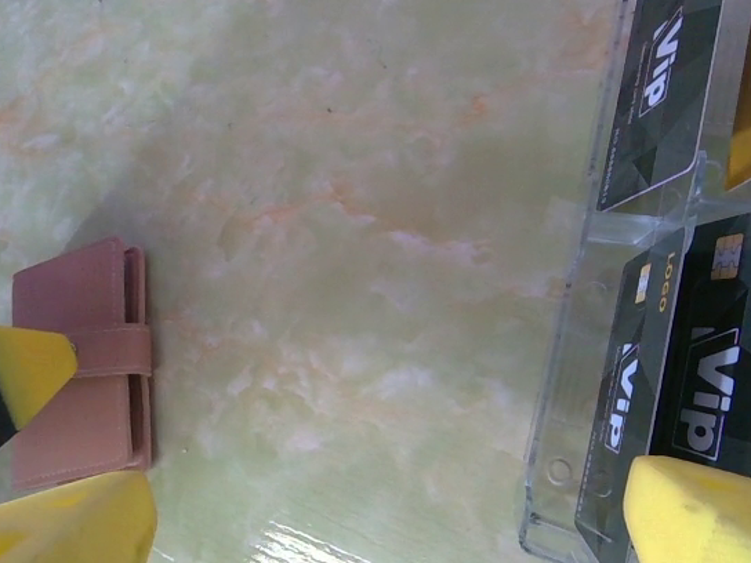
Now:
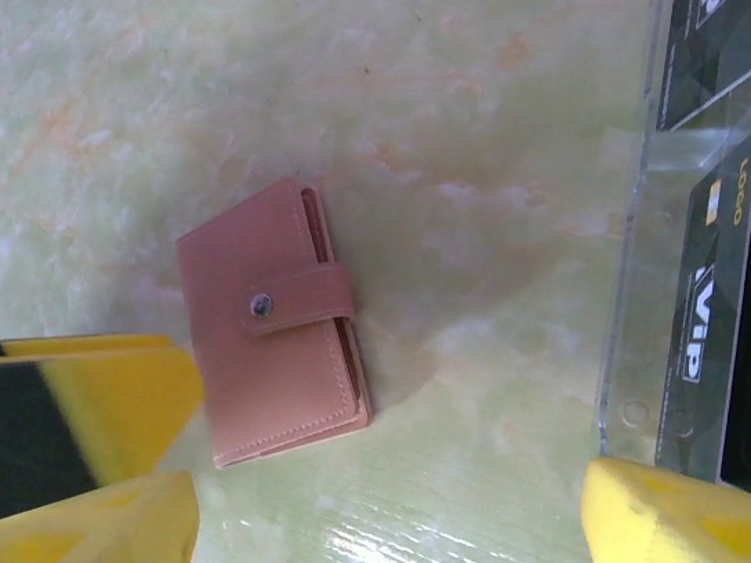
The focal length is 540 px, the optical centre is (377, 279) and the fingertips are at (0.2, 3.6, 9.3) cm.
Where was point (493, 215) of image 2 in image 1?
[441, 268]
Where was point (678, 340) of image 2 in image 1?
[603, 407]
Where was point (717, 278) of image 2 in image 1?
[641, 357]
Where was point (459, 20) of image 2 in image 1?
[423, 74]
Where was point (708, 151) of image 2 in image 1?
[642, 232]
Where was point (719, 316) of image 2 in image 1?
[641, 394]
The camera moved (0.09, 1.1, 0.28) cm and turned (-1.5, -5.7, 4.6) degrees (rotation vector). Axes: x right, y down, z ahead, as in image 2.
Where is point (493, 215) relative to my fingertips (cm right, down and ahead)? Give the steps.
In image 1: (441, 268)
Lens distortion: small
Corrected for the turn = (441, 268) rotated by (1.5, 5.7, -4.6) degrees = (495, 246)
Shift in y = 246 − 215 = 31 px
Pixels from centre = 246 − 279 = -33 px
Depth = (focal length × move down − pixels from centre × move ahead) ÷ shift = (540 × 1.1 − (-33) × 0.28) ÷ 31 = (594 − (-9.24)) ÷ 31 = 603.24 ÷ 31 = 19.5 cm
Right of the camera = (x − centre x) × depth ÷ focal length = (493 − 377) × 19.5 ÷ 540 = 4.2 cm
Down from the camera = (y − centre y) × depth ÷ focal length = (215 − 279) × 19.5 ÷ 540 = -2.3 cm
From the fingertips = (right, down, depth) − fingertips = (4.2, -2.3, 19.5) − (0.2, 3.6, 9.3) = (4.0, -5.9, 10.2) cm
If I closed now, would that point be between the fingertips? no
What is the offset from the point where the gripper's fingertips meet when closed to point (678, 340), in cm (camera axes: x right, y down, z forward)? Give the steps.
In image 1: (603, 407)
Lens distortion: small
Corrected for the turn = (603, 407) rotated by (1.5, 5.7, -4.6) degrees = (677, 377)
Shift in y = 377 − 340 = 37 px
Pixels from centre = 377 − 279 = 98 px
Depth = (focal length × move down − pixels from centre × move ahead) ÷ shift = (540 × 1.1 − 98 × 0.28) ÷ 37 = (594 − 27.44) ÷ 37 = 566.56 ÷ 37 = 15.3 cm
Right of the camera = (x − centre x) × depth ÷ focal length = (678 − 377) × 15.3 ÷ 540 = 8.5 cm
Down from the camera = (y − centre y) × depth ÷ focal length = (340 − 279) × 15.3 ÷ 540 = 1.7 cm
From the fingertips = (right, down, depth) − fingertips = (8.5, 1.7, 15.3) − (0.2, 3.6, 9.3) = (8.3, -1.9, 6.0) cm
If I closed now, would that point be between the fingertips? no
